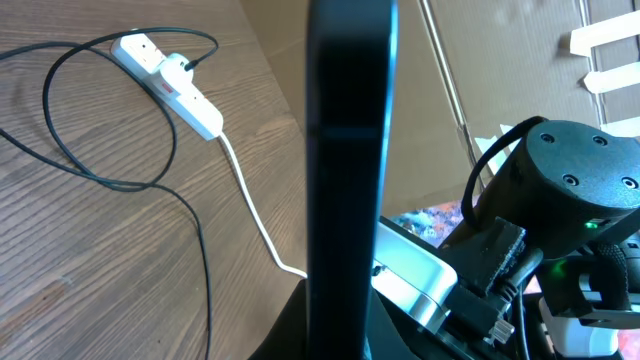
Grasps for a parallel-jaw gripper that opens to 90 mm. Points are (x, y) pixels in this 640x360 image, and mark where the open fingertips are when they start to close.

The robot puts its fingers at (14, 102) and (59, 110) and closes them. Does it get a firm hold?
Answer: Yes

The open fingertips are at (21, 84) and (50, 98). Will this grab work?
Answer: Yes

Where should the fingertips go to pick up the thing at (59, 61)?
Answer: [[18, 88], [55, 96]]

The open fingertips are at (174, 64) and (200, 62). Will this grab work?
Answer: Yes

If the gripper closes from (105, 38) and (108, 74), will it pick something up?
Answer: No

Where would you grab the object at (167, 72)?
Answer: [[181, 52], [196, 80]]

